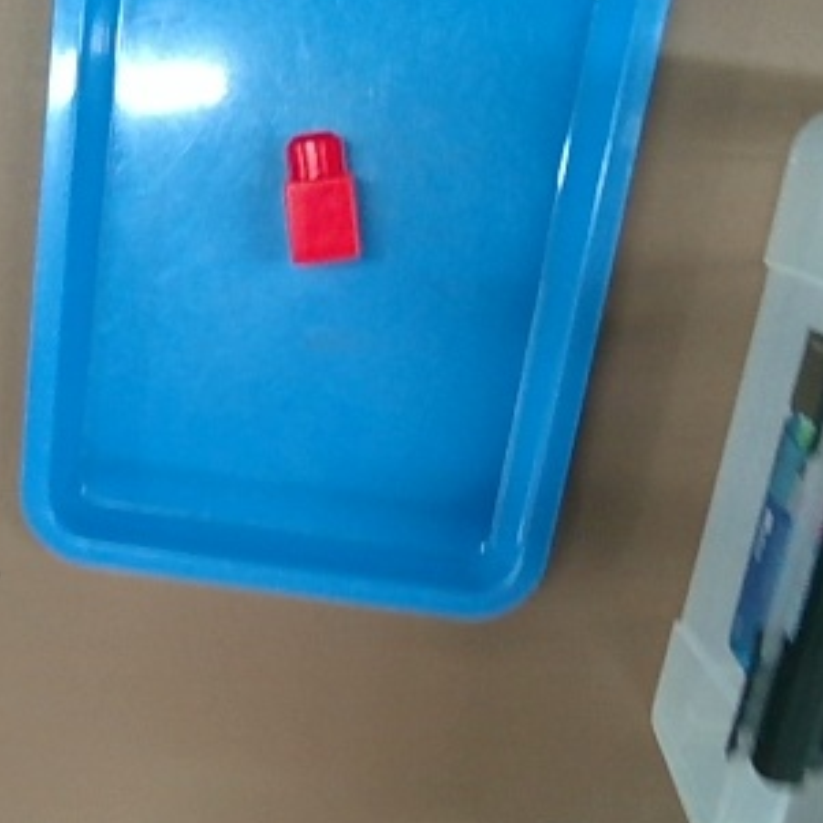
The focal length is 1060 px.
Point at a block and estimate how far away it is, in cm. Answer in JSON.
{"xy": [324, 200], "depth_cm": 48.2}
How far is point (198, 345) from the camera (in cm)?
53.1
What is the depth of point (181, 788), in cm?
60.7
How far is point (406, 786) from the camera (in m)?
0.603
